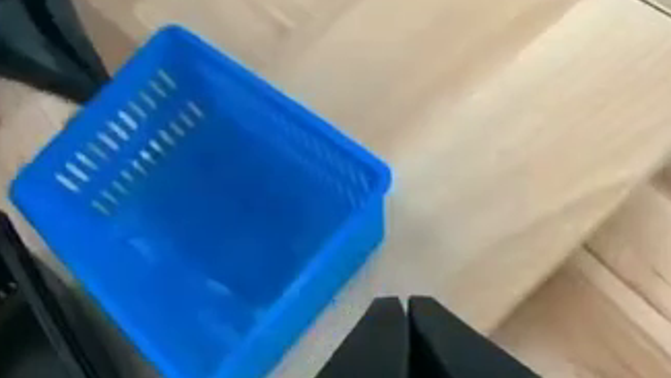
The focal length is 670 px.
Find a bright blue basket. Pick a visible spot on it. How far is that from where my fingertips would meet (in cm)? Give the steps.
Where the fingertips would meet: pixel (411, 325), depth ≈ 10.9 cm
Bright blue basket: pixel (213, 230), depth ≈ 33.3 cm
Ahead = object depth − fingertip depth = 33.3 − 10.9 = 22.4 cm
Right of the fingertips ≈ -7.6 cm
Down from the fingertips ≈ -0.9 cm
Total distance = √(ahead² + right² + down²) = √(22.4² + (-7.6)² + (-0.9)²) = 23.7 cm
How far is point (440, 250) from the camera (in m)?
0.301
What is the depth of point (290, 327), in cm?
28.6
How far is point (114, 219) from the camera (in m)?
0.341
